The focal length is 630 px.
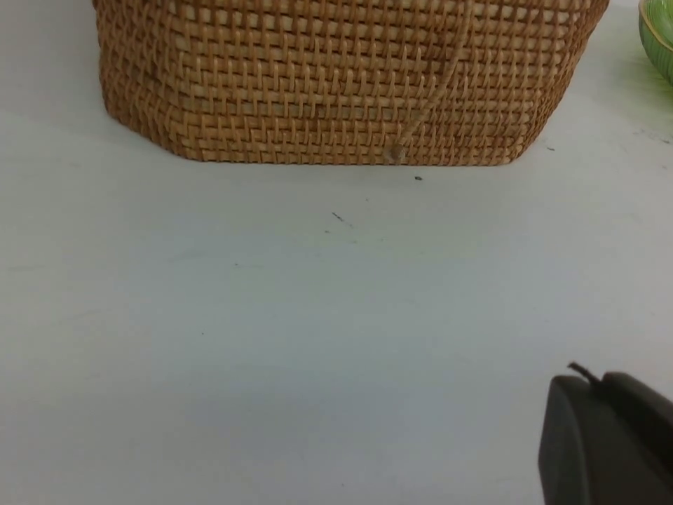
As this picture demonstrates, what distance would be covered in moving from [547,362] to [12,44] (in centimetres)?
33.1

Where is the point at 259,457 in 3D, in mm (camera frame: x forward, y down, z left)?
(213, 69, 26)

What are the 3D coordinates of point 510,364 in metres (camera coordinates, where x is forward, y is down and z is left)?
(0.269, 0.048, -0.074)

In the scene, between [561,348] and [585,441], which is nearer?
[585,441]

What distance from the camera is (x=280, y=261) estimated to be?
28.3cm

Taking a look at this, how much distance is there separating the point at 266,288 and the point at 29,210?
10.6 centimetres

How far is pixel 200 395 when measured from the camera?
8.85 inches

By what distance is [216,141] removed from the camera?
311 millimetres

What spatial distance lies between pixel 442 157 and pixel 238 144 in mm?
114

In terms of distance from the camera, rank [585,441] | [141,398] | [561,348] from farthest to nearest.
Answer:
1. [561,348]
2. [141,398]
3. [585,441]

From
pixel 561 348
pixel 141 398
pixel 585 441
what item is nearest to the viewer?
pixel 585 441

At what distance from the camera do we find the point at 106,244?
0.876ft

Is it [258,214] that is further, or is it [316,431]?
[258,214]

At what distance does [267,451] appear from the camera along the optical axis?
0.706 ft

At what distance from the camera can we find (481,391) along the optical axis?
25.5cm

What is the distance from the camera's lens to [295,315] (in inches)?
10.31

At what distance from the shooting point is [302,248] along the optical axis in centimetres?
29.3

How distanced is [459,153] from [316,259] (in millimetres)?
117

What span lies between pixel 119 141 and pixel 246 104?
0.070 m

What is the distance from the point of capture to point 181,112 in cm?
29.8

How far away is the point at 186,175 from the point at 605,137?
0.977 feet

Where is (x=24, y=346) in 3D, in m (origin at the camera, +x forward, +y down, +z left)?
(0.224, 0.033, 0.109)

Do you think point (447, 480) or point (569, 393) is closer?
point (569, 393)
